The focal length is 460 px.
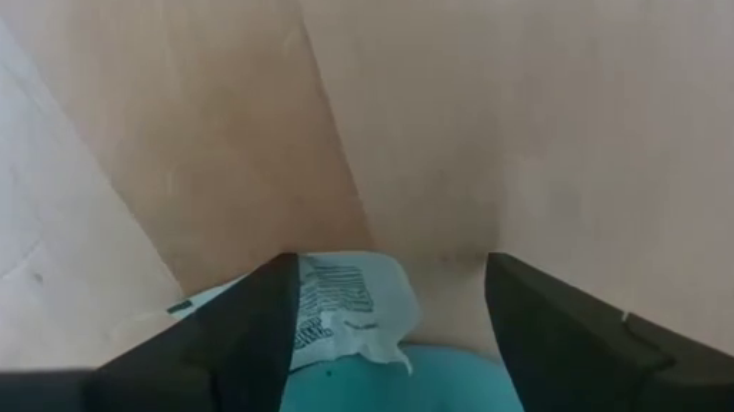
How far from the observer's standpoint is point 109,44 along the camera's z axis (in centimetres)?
6.3

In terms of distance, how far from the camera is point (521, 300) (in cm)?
8.8

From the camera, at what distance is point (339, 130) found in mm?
74

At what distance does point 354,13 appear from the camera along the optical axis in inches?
2.50

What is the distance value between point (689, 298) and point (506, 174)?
2.21 inches

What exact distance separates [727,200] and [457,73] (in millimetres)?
58

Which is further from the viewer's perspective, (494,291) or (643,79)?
(494,291)

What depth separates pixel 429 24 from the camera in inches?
2.56

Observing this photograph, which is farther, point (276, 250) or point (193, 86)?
point (276, 250)

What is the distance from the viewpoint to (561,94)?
73 mm

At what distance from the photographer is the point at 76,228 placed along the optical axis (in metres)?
0.082

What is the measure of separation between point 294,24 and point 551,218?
57 millimetres

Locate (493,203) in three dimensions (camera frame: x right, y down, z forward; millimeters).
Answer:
(22, -1, 84)

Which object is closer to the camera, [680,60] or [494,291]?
[680,60]

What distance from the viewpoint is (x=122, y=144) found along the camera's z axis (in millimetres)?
72

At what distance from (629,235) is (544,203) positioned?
20 mm

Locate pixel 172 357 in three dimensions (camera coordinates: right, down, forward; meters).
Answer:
(-0.025, 0.020, 0.059)

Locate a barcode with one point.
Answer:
[347, 307]
